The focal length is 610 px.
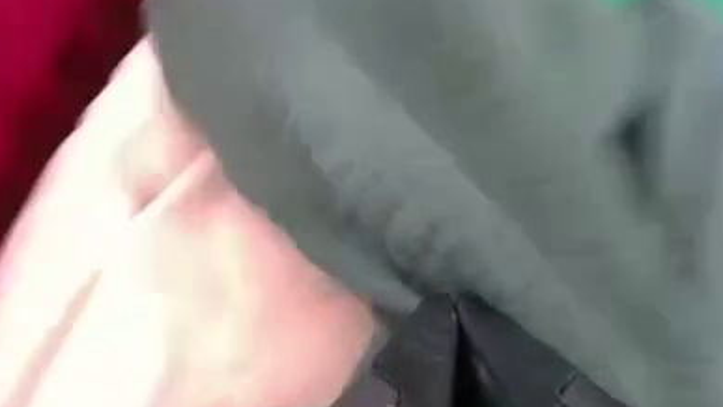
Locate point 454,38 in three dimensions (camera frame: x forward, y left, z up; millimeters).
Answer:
(183, -28, 50)

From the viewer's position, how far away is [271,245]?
154 millimetres

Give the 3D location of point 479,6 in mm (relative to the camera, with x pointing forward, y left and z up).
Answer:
(189, -37, 61)

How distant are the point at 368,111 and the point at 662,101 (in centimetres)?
11.7

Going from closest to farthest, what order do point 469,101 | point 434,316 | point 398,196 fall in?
1. point 434,316
2. point 398,196
3. point 469,101

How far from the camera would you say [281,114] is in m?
0.15

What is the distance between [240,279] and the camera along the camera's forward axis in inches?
5.99

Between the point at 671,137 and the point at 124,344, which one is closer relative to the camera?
the point at 124,344

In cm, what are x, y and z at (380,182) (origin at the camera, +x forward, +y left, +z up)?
(13.7, -0.4, 0.5)

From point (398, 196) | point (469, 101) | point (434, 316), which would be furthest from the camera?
point (469, 101)

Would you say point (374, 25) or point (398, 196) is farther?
point (374, 25)

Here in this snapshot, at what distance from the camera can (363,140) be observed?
5.69 inches

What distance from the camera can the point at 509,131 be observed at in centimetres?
17.6

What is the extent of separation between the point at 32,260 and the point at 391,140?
10.5 centimetres

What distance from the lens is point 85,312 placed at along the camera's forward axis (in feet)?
0.52

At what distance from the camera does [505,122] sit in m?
0.18

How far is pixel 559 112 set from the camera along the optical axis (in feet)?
0.60

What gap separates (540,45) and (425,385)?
0.493ft

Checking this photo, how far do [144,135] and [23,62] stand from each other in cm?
6.8

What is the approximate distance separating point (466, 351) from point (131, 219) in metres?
0.11

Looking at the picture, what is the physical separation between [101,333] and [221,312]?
0.03 meters

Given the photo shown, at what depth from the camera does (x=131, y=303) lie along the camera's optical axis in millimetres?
153
